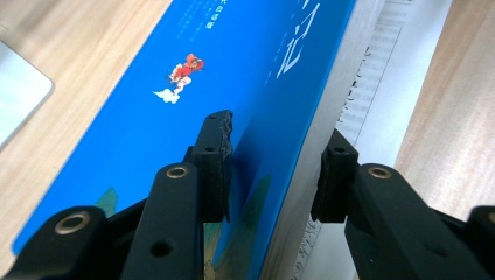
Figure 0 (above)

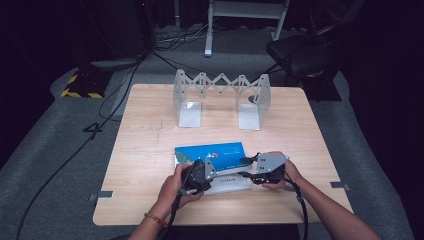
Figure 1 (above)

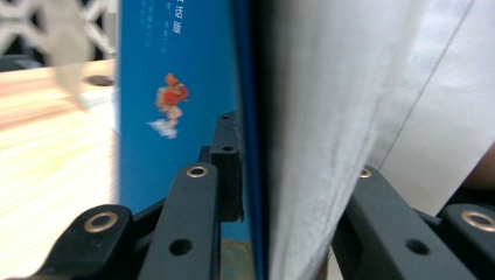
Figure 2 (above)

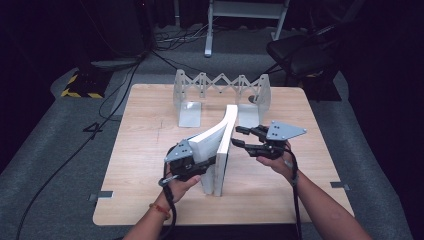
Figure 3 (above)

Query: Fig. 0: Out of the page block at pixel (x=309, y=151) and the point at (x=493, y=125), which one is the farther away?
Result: the point at (x=493, y=125)
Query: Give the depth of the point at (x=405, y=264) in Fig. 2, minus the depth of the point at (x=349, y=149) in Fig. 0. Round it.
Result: -3 centimeters
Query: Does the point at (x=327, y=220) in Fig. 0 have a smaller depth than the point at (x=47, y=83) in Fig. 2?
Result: yes
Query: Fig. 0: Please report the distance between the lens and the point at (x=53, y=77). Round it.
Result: 23 centimeters
